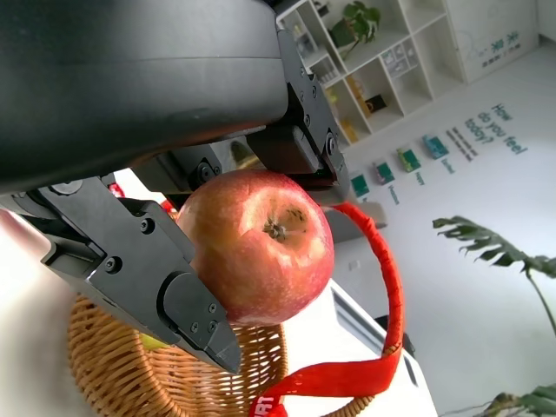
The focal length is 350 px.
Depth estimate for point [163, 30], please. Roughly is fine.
6 cm
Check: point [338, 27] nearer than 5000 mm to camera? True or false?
True
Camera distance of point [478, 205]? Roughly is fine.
274 cm
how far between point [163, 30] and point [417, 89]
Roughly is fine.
407 cm
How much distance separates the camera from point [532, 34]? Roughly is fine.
323 cm
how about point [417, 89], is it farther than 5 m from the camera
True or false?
False
